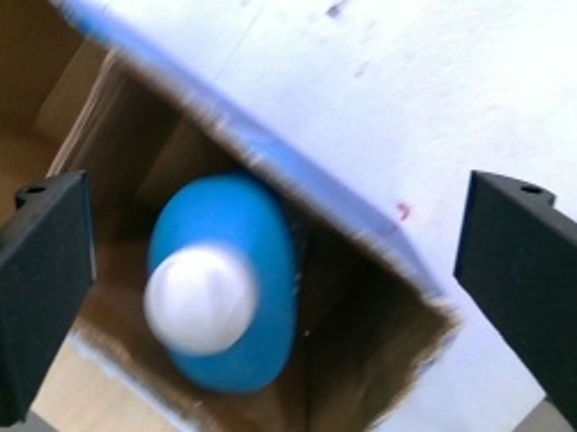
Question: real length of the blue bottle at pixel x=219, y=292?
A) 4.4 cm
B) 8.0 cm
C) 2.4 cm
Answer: B) 8.0 cm

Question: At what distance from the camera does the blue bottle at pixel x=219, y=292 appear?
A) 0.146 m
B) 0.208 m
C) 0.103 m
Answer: A) 0.146 m

